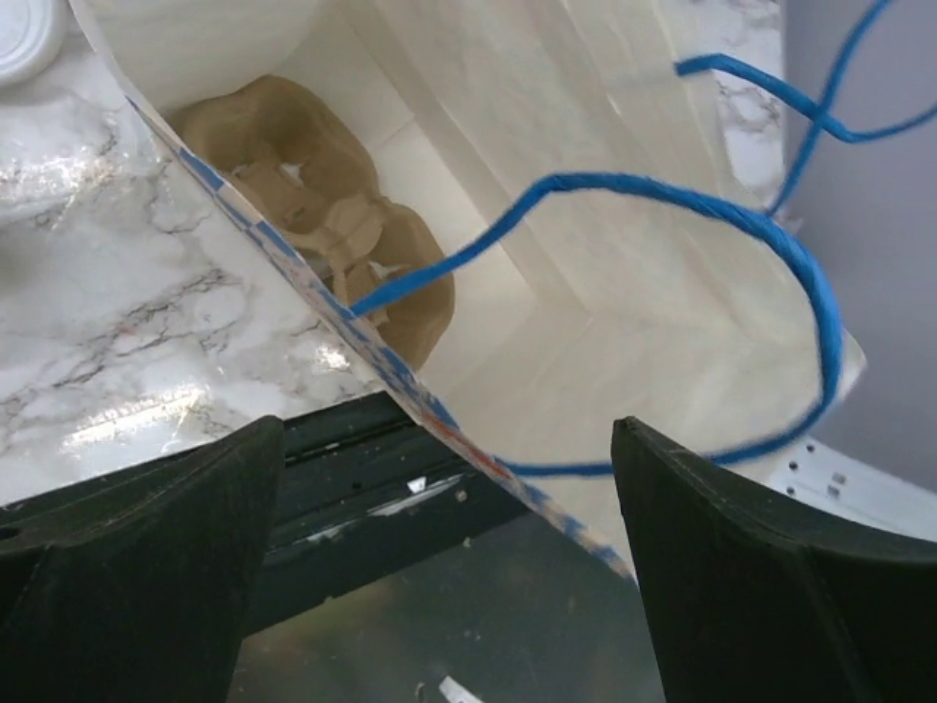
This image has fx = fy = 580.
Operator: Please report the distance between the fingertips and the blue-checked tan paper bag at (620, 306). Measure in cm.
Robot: 27.8 centimeters
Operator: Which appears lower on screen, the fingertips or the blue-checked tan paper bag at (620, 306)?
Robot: the fingertips
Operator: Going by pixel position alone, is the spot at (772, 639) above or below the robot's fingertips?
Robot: below
